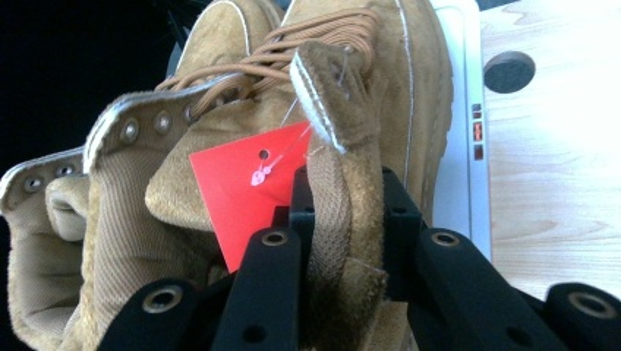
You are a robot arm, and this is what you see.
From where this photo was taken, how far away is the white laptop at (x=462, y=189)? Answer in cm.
20
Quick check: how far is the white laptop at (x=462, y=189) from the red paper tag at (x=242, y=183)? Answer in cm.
14
